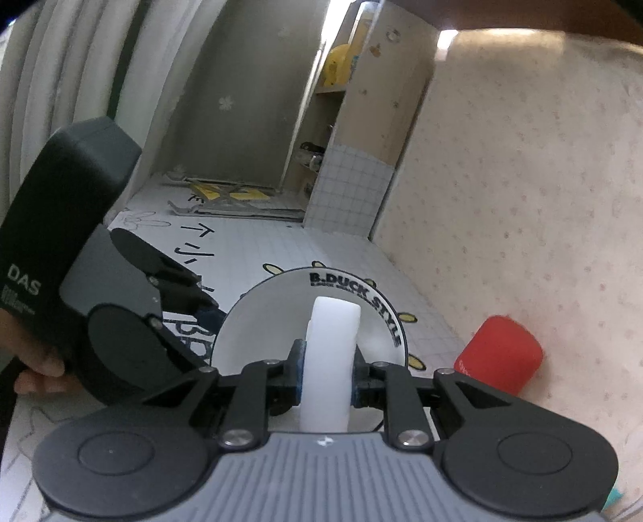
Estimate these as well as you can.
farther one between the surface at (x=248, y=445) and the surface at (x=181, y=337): The surface at (x=181, y=337).
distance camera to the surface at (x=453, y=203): 37.8 centimeters.
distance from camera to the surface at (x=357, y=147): 48.0 centimeters.
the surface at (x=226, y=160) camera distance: 61.6 centimeters.
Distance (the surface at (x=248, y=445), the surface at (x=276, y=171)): 69.7 centimeters.
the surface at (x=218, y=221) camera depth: 43.8 centimeters.
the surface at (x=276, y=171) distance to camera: 67.8 centimeters.
